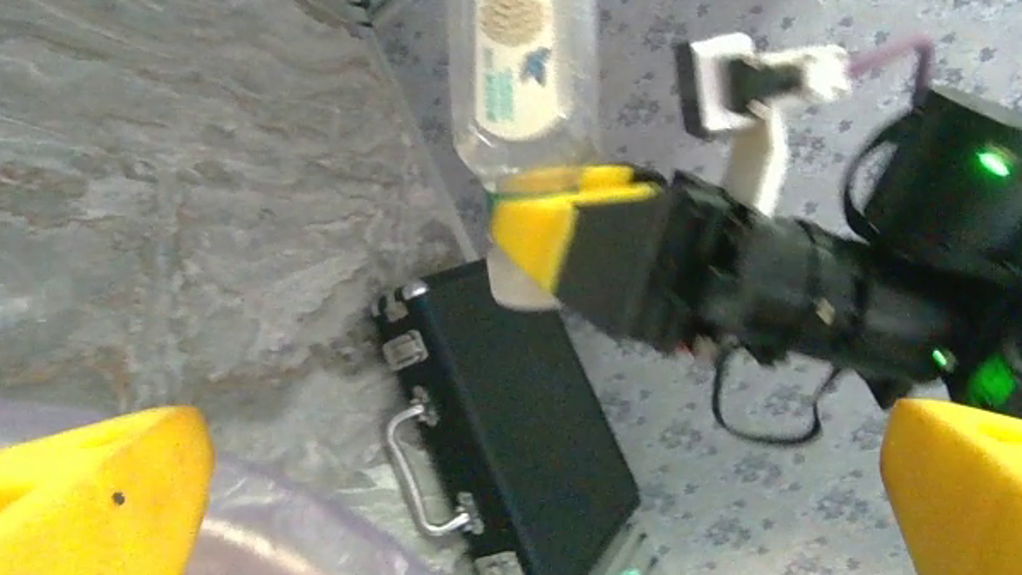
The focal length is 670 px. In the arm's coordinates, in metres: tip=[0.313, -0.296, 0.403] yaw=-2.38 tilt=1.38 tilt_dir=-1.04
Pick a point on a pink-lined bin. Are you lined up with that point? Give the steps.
Pink-lined bin: pixel (305, 548)
Spot straight below the gripper: (215, 568)
Gap right in the picture ≈ 0.015 m
Gap up in the picture ≈ 0.007 m
Picture right, in the arm's axes = (cos(yaw), sin(yaw)) = (cos(-2.38), sin(-2.38)) = (-0.724, -0.690)
Picture up, in the arm's axes = (-sin(yaw), cos(yaw)) = (0.690, -0.724)
Move = gap right × picture right + gap up × picture up = 0.015 × (-0.724, -0.690) + 0.007 × (0.690, -0.724) = (-0.006, -0.015) m
Goal = tip + move = (0.313, -0.296) + (-0.006, -0.015) = (0.307, -0.311) m
Distance to move = √((-0.006)² + (-0.015)²) = 0.016 m
Lined up (within 0.02 m)? 0.016 < 0.02, so yes
